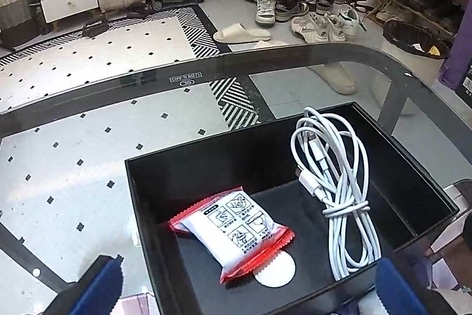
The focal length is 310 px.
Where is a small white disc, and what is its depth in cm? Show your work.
Location: (277, 272)
Opposite edges: (261, 284), (294, 260)
Size in the image = √((294 − 261)² + (284 − 260)²) = 41 px
Actual size ≈ 2.8 cm
Depth = focal length × actual size ÷ size in the image = 310 × 2.8 ÷ 41 = 21.2 cm
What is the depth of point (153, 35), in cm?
133.2
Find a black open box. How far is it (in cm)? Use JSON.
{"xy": [172, 237], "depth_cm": 21.1}
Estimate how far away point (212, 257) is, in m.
0.207
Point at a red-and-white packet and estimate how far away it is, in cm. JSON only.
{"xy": [234, 232], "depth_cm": 19.7}
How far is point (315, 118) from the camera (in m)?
0.194
